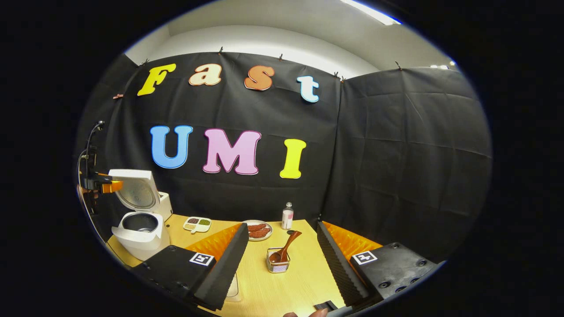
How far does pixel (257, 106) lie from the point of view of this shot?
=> 860 millimetres from the camera.
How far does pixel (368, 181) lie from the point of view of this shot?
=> 807 millimetres from the camera.
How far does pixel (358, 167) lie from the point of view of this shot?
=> 886 millimetres from the camera.
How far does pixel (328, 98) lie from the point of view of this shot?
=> 1032 millimetres from the camera.
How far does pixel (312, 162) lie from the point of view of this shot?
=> 1024 millimetres from the camera.
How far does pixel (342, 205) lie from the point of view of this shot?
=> 947 millimetres from the camera.
